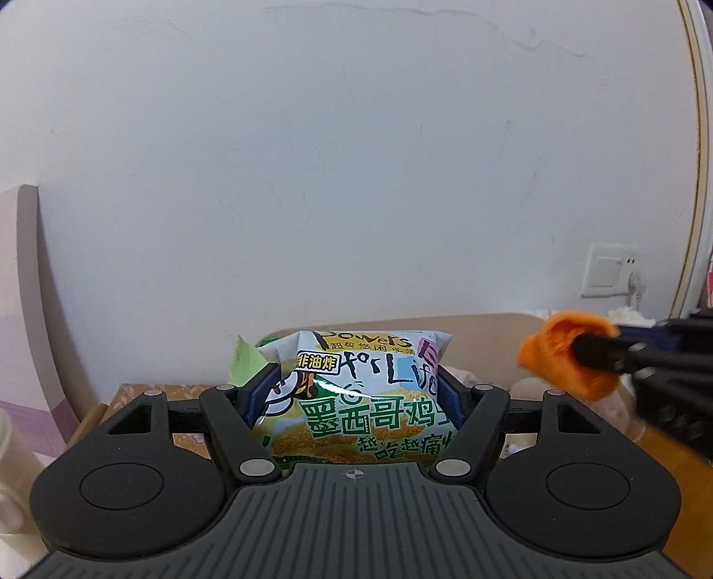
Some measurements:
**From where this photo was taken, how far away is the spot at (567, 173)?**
around 35.0 cm

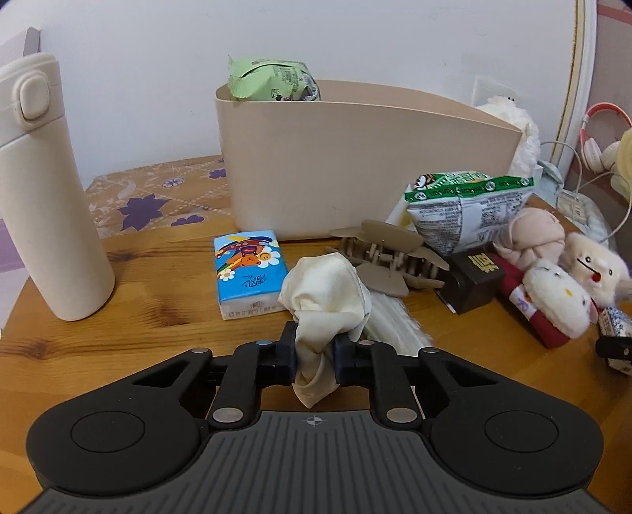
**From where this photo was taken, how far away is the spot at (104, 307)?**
around 17.4 cm

